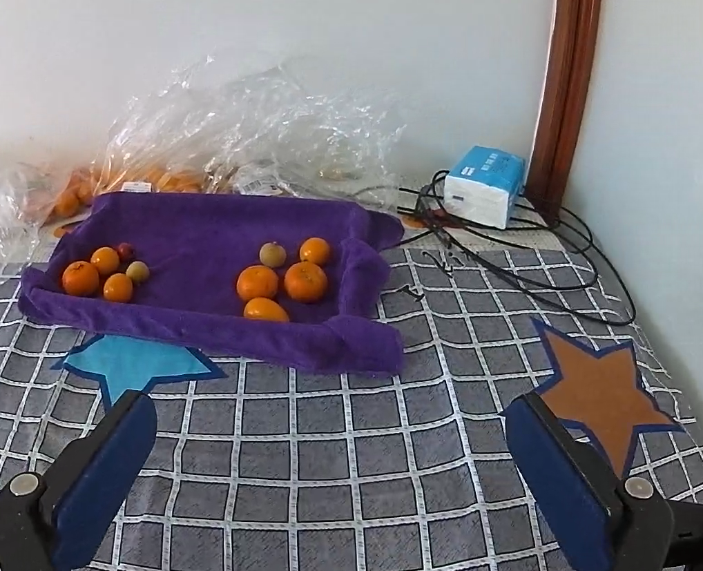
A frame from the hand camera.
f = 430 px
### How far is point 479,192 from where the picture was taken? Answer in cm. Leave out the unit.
52.0

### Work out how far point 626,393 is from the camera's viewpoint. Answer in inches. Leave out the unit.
13.0

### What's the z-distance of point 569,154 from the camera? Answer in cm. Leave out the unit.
60.9

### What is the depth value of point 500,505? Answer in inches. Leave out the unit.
10.0

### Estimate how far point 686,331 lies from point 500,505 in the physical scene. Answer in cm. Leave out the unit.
33.1

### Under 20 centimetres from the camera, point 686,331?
Nope

